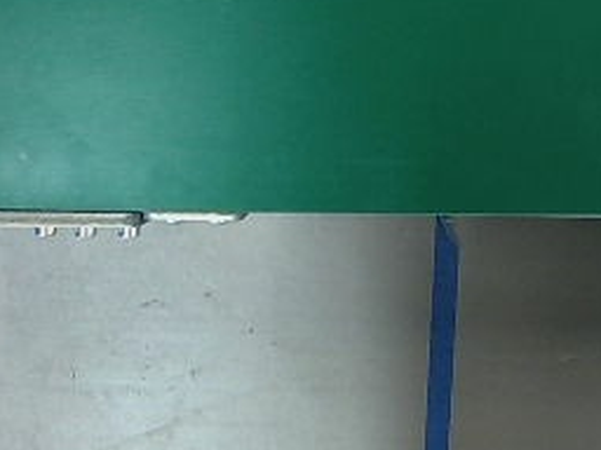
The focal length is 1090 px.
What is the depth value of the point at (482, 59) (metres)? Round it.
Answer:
The camera is separated from the point at (482, 59) by 0.36 m.
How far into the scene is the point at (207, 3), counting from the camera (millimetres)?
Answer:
Relative to the camera, the point at (207, 3) sits at a depth of 362 mm.
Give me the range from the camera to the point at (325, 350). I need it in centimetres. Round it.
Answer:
From where the picture was taken, the point at (325, 350) is about 45 cm away.
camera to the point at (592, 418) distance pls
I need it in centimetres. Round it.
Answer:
In this image, the depth of the point at (592, 418) is roughly 44 cm.
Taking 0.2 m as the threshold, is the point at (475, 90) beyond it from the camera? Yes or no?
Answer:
Yes
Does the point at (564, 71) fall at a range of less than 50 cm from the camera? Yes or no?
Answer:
Yes
